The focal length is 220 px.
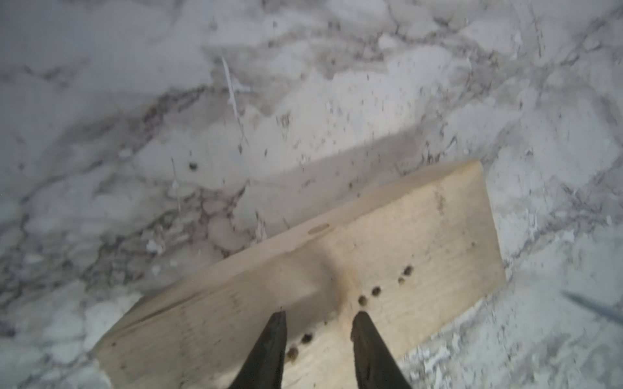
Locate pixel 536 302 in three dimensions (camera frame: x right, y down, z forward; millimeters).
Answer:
(225, 99, 221)

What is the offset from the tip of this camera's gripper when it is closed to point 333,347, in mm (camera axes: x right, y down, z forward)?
(9, 14, 5)

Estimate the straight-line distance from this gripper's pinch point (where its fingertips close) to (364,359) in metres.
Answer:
0.03

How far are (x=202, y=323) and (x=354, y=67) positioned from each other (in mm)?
159

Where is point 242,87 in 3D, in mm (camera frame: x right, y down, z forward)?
(-42, -60, 127)

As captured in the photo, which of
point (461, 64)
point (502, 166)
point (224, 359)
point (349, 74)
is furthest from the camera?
point (502, 166)

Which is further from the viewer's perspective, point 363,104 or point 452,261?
point 363,104

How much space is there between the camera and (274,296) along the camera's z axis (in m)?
0.09

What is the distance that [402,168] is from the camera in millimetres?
163

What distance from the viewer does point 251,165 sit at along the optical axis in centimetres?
13.1

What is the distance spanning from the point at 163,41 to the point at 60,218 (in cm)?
9.7

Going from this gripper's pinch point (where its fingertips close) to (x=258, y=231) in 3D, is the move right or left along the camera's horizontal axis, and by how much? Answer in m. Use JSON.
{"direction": "left", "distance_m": 0.035}

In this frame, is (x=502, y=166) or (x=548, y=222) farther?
(x=548, y=222)

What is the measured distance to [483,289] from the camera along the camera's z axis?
0.409 feet

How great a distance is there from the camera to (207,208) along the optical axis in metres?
0.12

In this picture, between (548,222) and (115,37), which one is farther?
(548,222)

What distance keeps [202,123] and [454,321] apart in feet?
0.78

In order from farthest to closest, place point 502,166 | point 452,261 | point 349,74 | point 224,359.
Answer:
point 502,166 → point 349,74 → point 452,261 → point 224,359

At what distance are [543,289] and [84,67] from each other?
0.39m

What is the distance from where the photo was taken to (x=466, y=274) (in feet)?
0.39

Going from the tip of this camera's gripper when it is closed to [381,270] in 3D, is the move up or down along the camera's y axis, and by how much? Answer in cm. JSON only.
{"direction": "up", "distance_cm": 1.8}

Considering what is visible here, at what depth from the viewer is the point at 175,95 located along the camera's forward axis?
0.12m

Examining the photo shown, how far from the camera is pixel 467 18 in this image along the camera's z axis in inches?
6.77

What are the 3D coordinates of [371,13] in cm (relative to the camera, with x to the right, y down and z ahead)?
(3.8, -11.6, 14.7)

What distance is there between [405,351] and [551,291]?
0.23 meters

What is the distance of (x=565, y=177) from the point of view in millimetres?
221

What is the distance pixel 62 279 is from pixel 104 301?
0.02m
